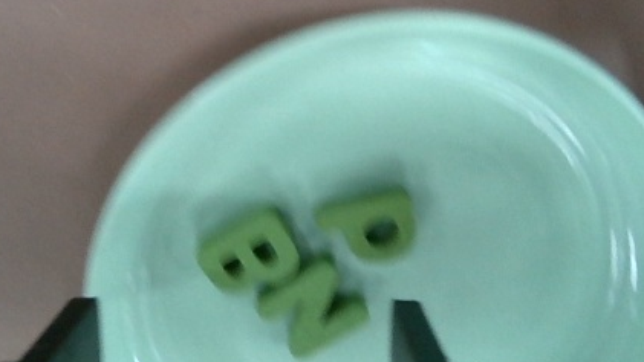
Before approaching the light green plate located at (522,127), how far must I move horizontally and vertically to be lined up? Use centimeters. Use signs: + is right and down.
[+8.8, -5.7]
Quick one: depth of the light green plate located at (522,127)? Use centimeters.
19.0
